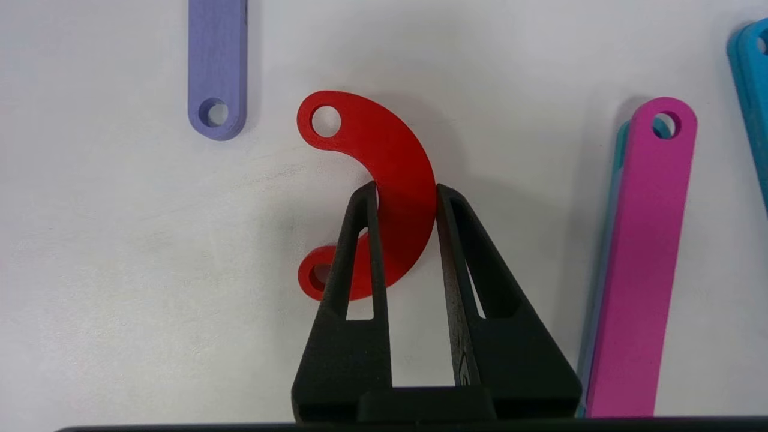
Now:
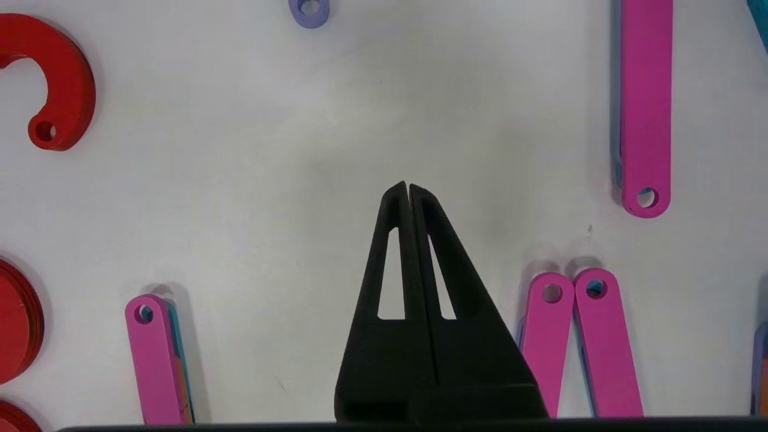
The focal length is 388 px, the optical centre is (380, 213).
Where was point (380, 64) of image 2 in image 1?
[295, 204]
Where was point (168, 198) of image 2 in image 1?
out of view
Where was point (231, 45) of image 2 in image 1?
[105, 135]
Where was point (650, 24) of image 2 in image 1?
[651, 238]
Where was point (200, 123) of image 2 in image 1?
[37, 228]
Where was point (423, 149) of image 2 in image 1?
hidden
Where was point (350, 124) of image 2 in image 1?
[239, 274]
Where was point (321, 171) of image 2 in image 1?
[187, 328]
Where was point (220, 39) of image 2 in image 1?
[92, 124]
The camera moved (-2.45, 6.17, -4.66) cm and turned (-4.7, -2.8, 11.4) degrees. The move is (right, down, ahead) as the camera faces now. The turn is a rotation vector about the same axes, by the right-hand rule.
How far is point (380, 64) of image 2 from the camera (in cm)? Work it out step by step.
In image 1: (295, 204)
Lens distortion: small
Without the rotation = (295, 204) rotated by (4.7, 2.8, -11.4) degrees = (311, 188)
Parallax in y = 188 - 64 = 124 px
Pixels from centre = 188 - 213 = -25 px
Depth = (focal length · move down - pixels from centre · move ahead) / parallax = (388 · 6.17 - (-25) · (-4.66)) / 124 = (2393.96 - 116.5) / 124 = 2277.46 / 124 = 18.4 cm
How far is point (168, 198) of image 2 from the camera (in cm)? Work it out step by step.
In image 1: out of view, so can't triangulate
Depth ≈ 19.4 cm
